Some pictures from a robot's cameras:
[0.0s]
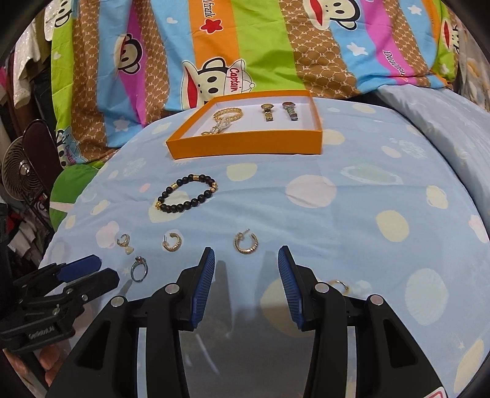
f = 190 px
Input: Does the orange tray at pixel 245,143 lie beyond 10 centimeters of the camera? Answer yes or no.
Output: Yes.
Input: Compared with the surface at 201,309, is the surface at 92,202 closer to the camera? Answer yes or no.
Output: No.
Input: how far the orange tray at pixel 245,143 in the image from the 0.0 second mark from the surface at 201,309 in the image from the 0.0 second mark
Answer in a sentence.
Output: The orange tray at pixel 245,143 in the image from the 0.0 second mark and the surface at 201,309 in the image from the 0.0 second mark are 19.0 centimeters apart.
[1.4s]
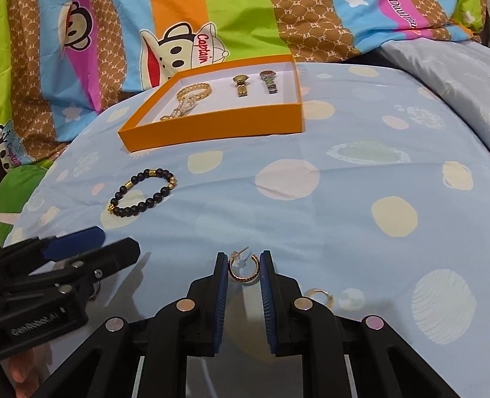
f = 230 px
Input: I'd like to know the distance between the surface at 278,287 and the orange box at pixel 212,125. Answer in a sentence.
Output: The distance separating the surface at 278,287 and the orange box at pixel 212,125 is roughly 17.6 centimeters.
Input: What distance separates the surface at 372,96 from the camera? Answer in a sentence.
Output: Measured from the camera, the surface at 372,96 is 24.5 centimeters away.
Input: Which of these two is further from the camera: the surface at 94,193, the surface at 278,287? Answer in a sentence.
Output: Of the surface at 94,193 and the surface at 278,287, the one farther from the camera is the surface at 94,193.
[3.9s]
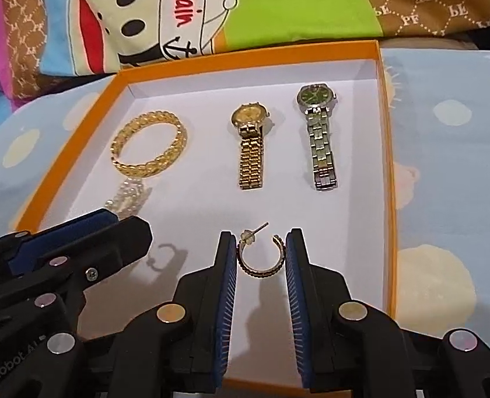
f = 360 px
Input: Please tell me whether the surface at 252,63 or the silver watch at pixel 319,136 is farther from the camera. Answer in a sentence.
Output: For the surface at 252,63 versus the silver watch at pixel 319,136, the deeper object is the surface at 252,63.
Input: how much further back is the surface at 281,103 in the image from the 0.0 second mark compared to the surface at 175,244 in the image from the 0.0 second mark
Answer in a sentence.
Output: The camera's distance to the surface at 281,103 in the image from the 0.0 second mark is greater than its distance to the surface at 175,244 in the image from the 0.0 second mark by 18.4 centimeters.
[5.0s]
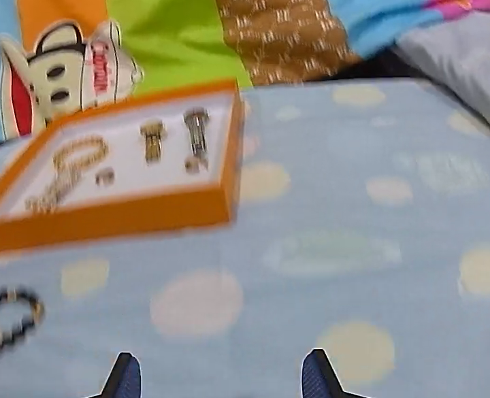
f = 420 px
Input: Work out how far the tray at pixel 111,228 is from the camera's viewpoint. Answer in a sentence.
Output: The tray at pixel 111,228 sits 26.6 centimeters from the camera.
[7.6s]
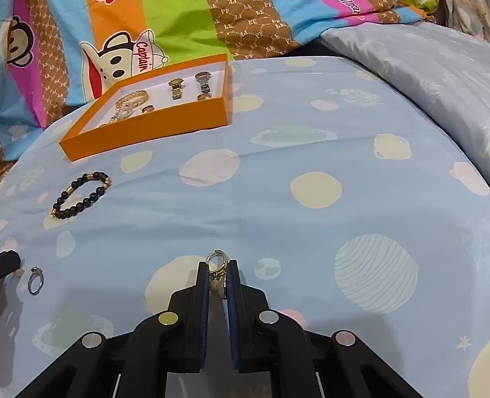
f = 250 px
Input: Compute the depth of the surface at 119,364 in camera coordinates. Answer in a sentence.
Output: The surface at 119,364 sits 5.8 centimeters from the camera.
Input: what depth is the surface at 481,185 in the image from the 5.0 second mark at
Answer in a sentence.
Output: The distance from the camera to the surface at 481,185 in the image from the 5.0 second mark comes out to 25.4 centimeters.
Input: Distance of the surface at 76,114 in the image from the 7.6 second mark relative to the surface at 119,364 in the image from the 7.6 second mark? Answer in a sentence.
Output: Going straight from the surface at 119,364 in the image from the 7.6 second mark to the surface at 76,114 in the image from the 7.6 second mark covers 50.9 centimeters.
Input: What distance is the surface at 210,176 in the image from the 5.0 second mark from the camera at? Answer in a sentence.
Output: From the lens, the surface at 210,176 in the image from the 5.0 second mark is about 32.0 centimeters away.
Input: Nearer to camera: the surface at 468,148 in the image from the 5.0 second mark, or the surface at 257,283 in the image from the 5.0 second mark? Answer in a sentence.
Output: The nearer to the camera, of the surface at 468,148 in the image from the 5.0 second mark and the surface at 257,283 in the image from the 5.0 second mark, is the surface at 257,283 in the image from the 5.0 second mark.
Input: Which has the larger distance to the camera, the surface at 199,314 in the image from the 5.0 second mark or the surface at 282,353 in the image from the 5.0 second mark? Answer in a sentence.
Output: Of the surface at 199,314 in the image from the 5.0 second mark and the surface at 282,353 in the image from the 5.0 second mark, the one with the larger depth is the surface at 199,314 in the image from the 5.0 second mark.
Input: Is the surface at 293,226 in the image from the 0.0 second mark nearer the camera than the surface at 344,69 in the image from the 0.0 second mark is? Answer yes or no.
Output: Yes.
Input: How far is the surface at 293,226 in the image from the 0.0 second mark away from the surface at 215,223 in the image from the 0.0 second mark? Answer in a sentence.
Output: From the surface at 293,226 in the image from the 0.0 second mark to the surface at 215,223 in the image from the 0.0 second mark it is 6.9 centimeters.
